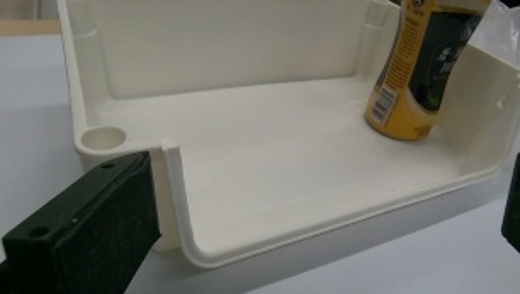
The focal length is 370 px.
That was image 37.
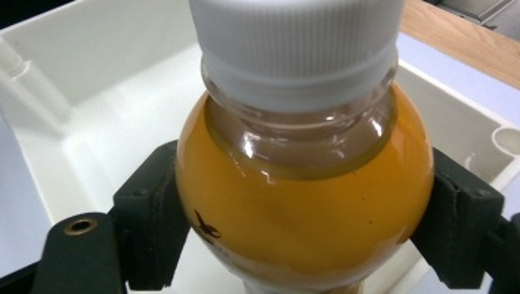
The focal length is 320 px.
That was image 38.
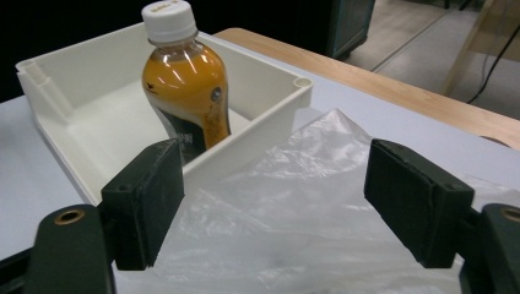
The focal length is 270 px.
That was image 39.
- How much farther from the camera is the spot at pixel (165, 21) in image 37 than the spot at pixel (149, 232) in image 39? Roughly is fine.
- 23cm.
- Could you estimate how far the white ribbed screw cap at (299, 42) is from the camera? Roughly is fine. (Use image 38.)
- 5cm.
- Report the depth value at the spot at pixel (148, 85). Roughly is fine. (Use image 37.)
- 32cm.
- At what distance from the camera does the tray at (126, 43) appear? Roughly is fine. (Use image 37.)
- 30cm.
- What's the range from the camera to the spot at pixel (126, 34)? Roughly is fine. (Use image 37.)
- 30cm.
